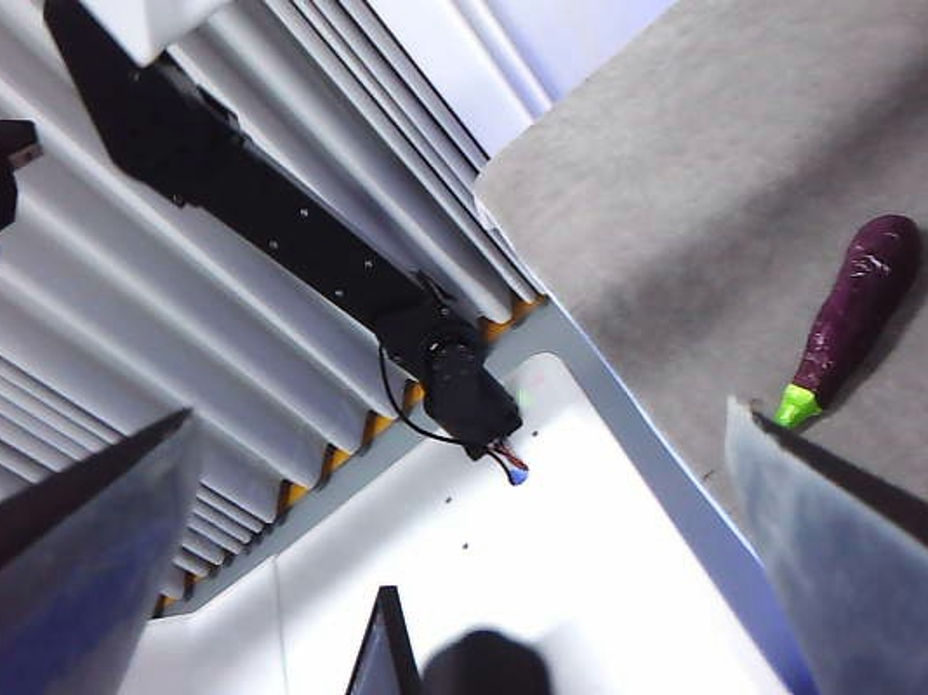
A ruler laid along the eggplant seen at column 880, row 268 would read about fifteen centimetres.
Along the camera's viewing axis, the eggplant seen at column 880, row 268 is fifty-one centimetres out.
